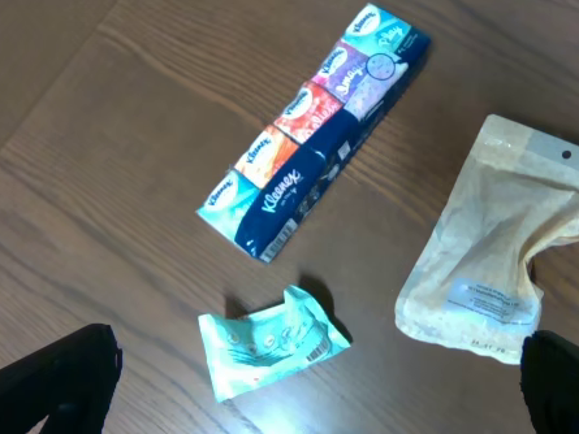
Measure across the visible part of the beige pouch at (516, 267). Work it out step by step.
True size ≈ 20.6 cm
Edge pixels: (475, 352), (576, 145)
Size in pixels = √((576 − 475)² + (352 − 145)²) = 230 px
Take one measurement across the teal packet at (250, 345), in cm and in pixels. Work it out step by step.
True size ≈ 11.1 cm
Edge pixels: (207, 360), (328, 319)
Size in pixels = √((328 − 207)² + (360 − 319)²) = 128 px
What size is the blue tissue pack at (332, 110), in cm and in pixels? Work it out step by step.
True size ≈ 26.4 cm
Edge pixels: (230, 240), (402, 22)
Size in pixels = √((402 − 230)² + (240 − 22)²) = 278 px
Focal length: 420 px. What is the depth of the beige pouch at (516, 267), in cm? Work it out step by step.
Depth = focal length × true size / size in pixels = 420 × 20.6 / 230 = 37.6 cm
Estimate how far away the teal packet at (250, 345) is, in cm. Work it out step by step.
Depth = focal length × true size / size in pixels = 420 × 11.1 / 128 = 36.4 cm
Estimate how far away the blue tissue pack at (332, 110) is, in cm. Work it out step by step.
Depth = focal length × true size / size in pixels = 420 × 26.4 / 278 = 39.9 cm
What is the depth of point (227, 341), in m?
0.368
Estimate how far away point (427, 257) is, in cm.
39.8
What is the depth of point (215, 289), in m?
0.422
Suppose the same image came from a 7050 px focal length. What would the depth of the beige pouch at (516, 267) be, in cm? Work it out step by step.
Depth = focal length × true size / size in pixels = 7050 × 20.6 / 230 = 631.4 cm
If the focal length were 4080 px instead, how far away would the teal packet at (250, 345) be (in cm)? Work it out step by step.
Depth = focal length × true size / size in pixels = 4080 × 11.1 / 128 = 353.8 cm
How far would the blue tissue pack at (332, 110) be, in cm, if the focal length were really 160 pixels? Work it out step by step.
Depth = focal length × true size / size in pixels = 160 × 26.4 / 278 = 15.2 cm
